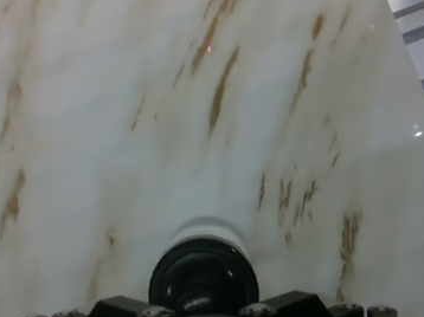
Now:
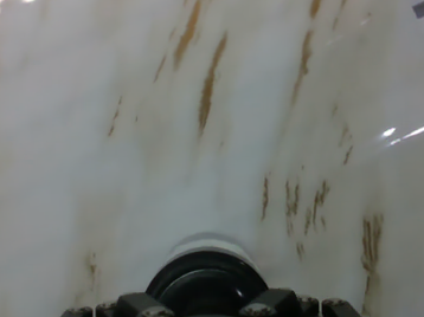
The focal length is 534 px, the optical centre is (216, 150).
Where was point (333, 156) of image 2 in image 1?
[322, 160]
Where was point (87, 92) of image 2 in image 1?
[115, 91]
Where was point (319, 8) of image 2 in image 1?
[320, 30]
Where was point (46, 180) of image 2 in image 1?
[76, 163]
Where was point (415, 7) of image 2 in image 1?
[405, 34]
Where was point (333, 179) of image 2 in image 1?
[321, 179]
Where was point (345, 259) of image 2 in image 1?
[325, 248]
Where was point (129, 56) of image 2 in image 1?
[153, 61]
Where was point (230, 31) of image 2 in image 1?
[241, 45]
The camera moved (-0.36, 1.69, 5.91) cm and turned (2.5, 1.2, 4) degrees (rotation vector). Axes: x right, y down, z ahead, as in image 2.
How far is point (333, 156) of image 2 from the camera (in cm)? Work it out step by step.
Match in image 1: (322, 160)
Lens distortion: small
With the camera's turn undone = (322, 160) rotated by (-2.5, -1.2, -4) degrees = (312, 176)
Disparity in x = 312 - 333 = -21 px
Pixels from centre = 312 - 216 = 96 px
Depth = (focal length × move right - pixels from centre × move ahead) / disparity = (534 × (-0.36) - 96 × 5.91) / (-21) = (-192.24 - 567.36) / (-21) = -759.6 / (-21) = 36.2 cm
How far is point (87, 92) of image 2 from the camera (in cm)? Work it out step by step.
Match in image 1: (115, 91)
Lens distortion: small
With the camera's turn undone = (115, 91) rotated by (-2.5, -1.2, -4) degrees = (101, 122)
Disparity in y = 122 - 92 = 30 px
Pixels from centre = 122 - 150 = -28 px
Depth = (focal length × move down - pixels from centre × move ahead) / disparity = (534 × 1.69 - (-28) × 5.91) / 30 = (902.46 - (-165.48)) / 30 = 1067.94 / 30 = 35.6 cm
